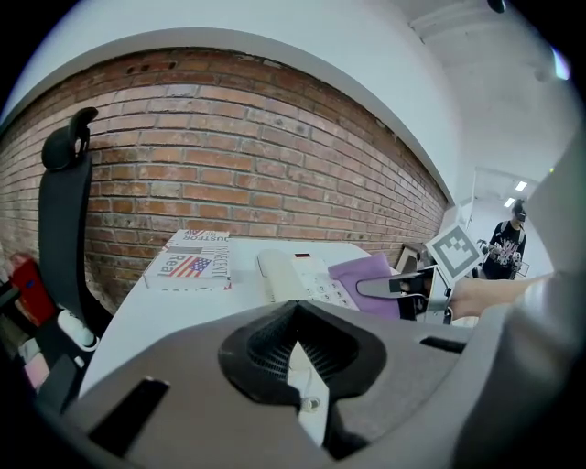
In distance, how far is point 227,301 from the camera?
0.739ft

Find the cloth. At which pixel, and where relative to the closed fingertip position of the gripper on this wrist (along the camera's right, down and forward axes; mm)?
(372, 273), offset (125, 15, 103)

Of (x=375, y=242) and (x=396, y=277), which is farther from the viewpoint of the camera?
(x=375, y=242)

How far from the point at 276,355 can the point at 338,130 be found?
718 millimetres

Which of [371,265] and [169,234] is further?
[169,234]

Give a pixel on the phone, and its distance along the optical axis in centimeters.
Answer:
(295, 273), 21.7 centimeters

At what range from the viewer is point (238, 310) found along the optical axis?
8.42 inches

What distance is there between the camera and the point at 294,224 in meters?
0.585

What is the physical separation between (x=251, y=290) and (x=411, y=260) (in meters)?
1.472

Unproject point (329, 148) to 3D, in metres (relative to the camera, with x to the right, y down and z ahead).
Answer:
(0.149, -0.360, 0.526)

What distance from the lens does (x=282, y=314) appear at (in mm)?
81

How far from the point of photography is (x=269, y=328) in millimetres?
67

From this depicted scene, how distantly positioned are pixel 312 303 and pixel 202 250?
0.317m

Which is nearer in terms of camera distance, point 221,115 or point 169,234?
point 221,115

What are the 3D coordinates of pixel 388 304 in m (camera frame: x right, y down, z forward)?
(0.155, 0.117, 0.187)

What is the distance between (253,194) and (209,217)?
7.03 inches

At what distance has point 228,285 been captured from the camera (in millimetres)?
261

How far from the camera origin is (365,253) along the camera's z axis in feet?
2.046

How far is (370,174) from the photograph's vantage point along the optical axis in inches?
25.78
